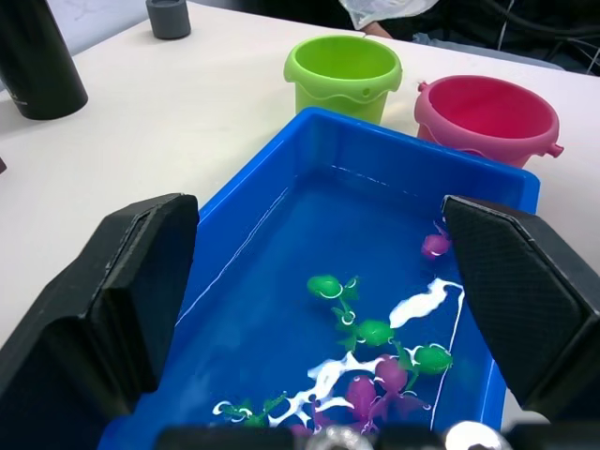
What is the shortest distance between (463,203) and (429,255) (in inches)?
8.33

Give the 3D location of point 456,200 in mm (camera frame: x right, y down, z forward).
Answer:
(41, -6, 94)

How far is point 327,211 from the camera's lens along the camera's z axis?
33.1 cm

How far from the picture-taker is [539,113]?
323 millimetres

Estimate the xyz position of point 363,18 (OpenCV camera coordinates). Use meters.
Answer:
(0.130, -0.402, 0.723)

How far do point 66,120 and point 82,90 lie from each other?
4.9cm

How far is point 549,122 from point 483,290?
302 mm

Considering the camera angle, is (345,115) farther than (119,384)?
Yes

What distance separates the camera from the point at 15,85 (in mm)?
424

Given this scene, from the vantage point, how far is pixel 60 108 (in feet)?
1.485

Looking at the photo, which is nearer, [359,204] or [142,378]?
[142,378]

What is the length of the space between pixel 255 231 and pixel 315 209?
0.061 m

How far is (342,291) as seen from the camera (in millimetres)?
266

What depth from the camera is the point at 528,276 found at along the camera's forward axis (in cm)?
6.6

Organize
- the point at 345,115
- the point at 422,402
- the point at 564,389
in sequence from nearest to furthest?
the point at 564,389, the point at 422,402, the point at 345,115

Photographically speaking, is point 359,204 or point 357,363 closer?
point 357,363

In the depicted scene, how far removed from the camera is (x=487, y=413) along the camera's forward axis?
0.502ft

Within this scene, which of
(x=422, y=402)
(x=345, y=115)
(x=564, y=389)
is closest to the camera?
(x=564, y=389)

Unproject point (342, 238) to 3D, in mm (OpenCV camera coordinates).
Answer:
(37, 14, 307)

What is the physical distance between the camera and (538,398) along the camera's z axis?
66 mm

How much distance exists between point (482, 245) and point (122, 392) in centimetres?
7.8

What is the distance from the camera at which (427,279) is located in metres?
0.274

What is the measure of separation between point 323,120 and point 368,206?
0.283ft
